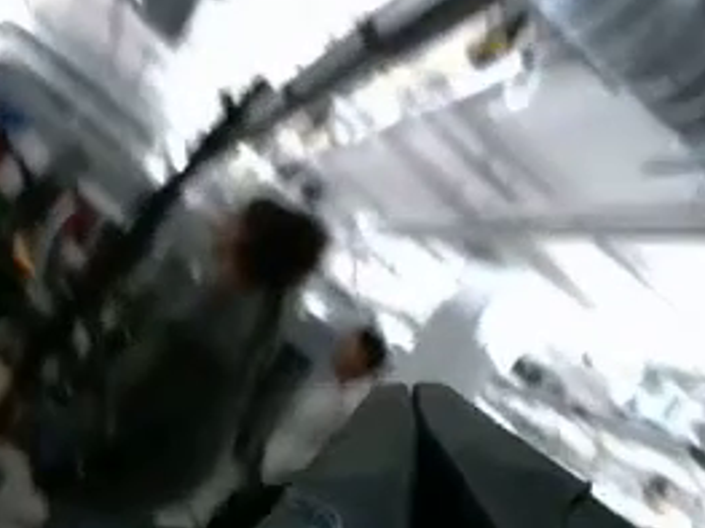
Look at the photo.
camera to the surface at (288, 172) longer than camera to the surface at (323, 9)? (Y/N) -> Y
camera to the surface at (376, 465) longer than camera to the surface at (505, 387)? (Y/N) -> N
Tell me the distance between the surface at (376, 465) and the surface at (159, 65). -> 515 cm
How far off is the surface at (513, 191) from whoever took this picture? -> 465 cm
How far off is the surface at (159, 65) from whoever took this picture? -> 497 cm
